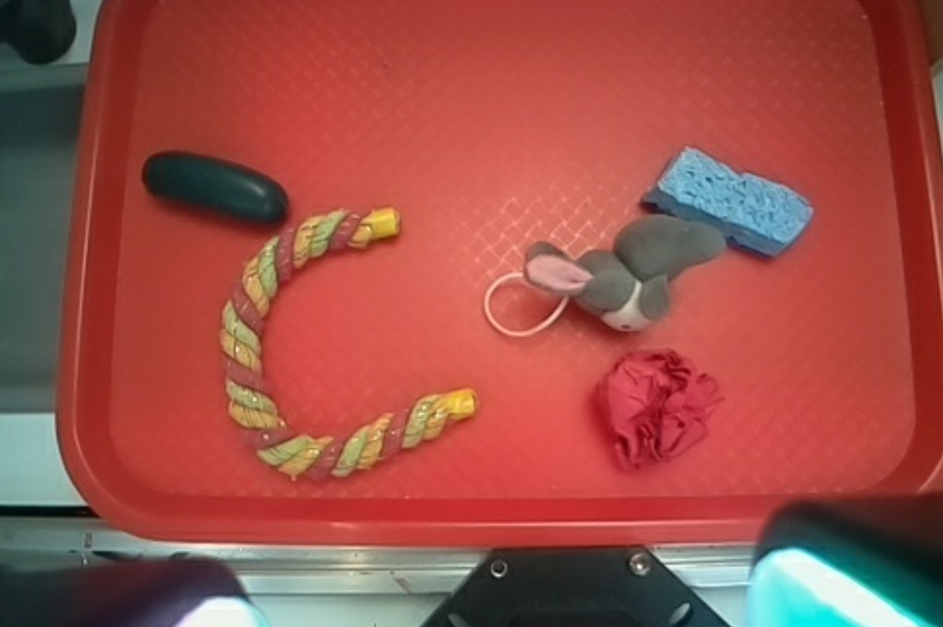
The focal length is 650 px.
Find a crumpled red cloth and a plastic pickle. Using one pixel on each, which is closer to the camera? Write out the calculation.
Crumpled red cloth: pixel (657, 407), depth ≈ 25.7 cm
Plastic pickle: pixel (215, 187), depth ≈ 28.5 cm
Depths: 25.7 < 28.5
Answer: crumpled red cloth
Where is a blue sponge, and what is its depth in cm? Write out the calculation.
Location: (733, 199)
Opposite edges: (661, 176), (801, 233)
Size in the image = √((801 - 661)² + (233 - 176)²) = 151 px
Real size ≈ 6.8 cm
Depth = focal length · real size / size in the image = 650 · 6.8 / 151 = 29.3 cm
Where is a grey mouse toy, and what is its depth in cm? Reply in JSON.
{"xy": [610, 273], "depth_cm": 25.6}
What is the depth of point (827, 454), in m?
0.287
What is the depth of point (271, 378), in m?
0.288
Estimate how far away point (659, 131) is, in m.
0.302
